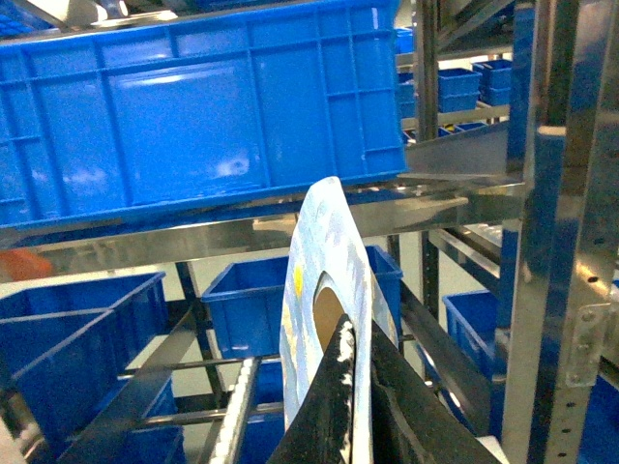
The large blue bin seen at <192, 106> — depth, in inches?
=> approximately 14.1 inches
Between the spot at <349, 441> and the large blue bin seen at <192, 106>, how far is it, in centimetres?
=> approximately 35.6 centimetres
